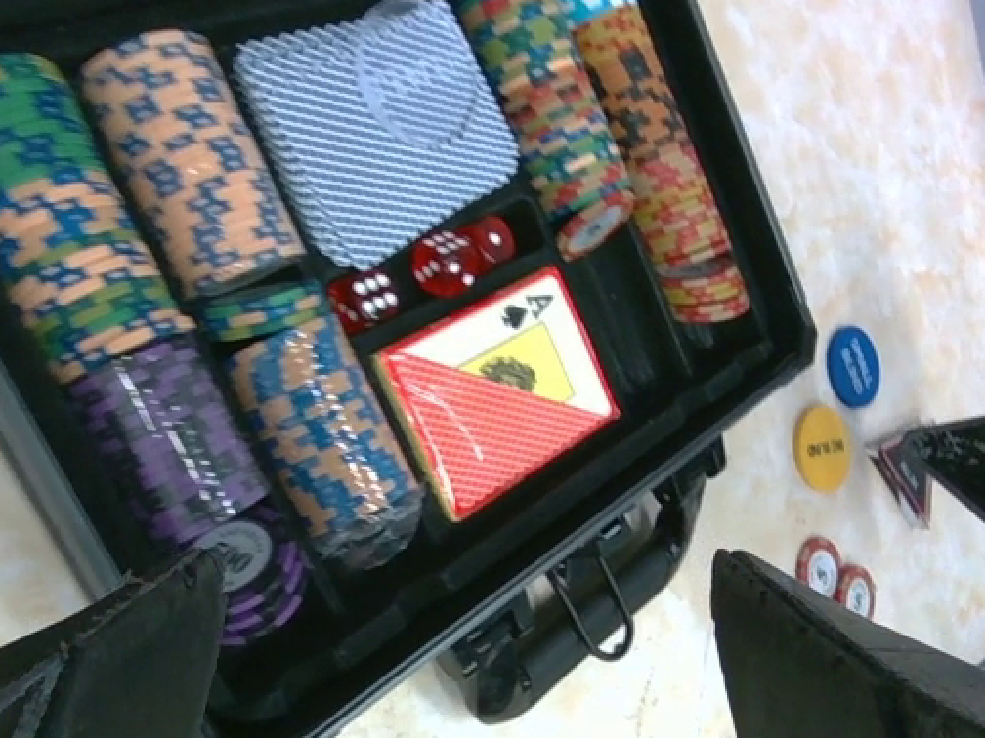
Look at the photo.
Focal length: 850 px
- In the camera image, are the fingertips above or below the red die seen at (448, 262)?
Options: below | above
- below
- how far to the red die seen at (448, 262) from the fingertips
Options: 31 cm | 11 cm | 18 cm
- 18 cm
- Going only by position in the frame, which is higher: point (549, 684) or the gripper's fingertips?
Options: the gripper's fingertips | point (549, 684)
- the gripper's fingertips
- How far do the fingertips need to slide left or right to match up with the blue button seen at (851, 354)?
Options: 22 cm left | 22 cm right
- 22 cm right
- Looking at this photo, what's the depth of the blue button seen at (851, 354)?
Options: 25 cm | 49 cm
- 49 cm
